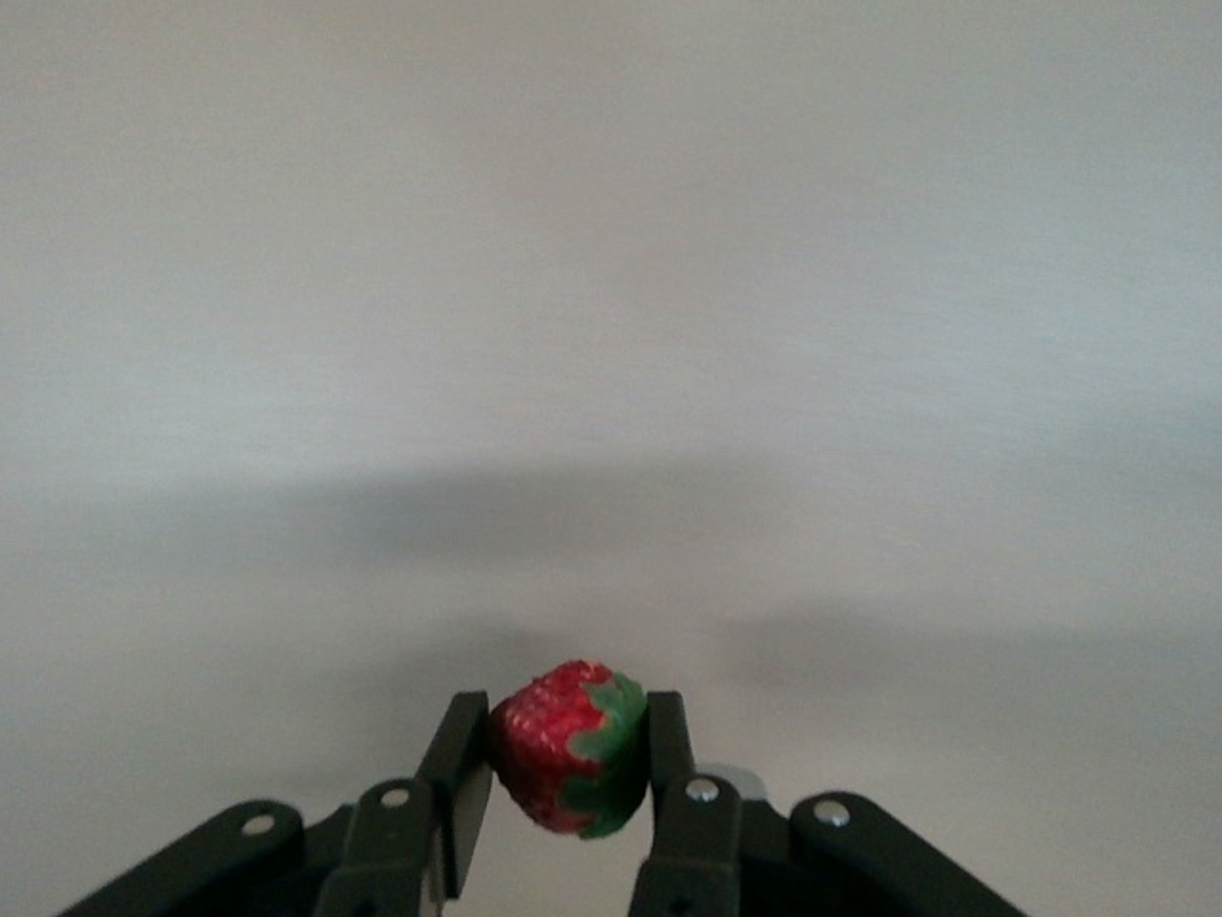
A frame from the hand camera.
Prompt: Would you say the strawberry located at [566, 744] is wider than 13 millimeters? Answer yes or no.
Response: Yes

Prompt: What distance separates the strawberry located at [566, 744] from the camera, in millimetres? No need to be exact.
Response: 135

